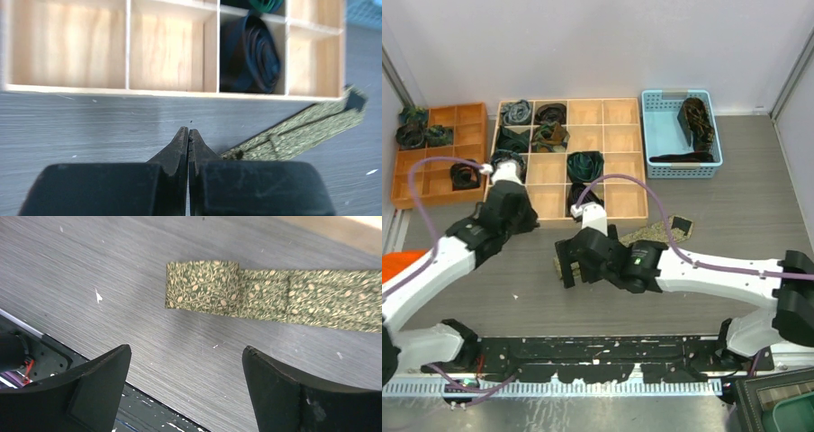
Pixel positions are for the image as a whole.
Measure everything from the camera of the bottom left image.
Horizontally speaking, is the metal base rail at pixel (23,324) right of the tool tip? Nope.
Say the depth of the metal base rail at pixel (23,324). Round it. 13 inches.
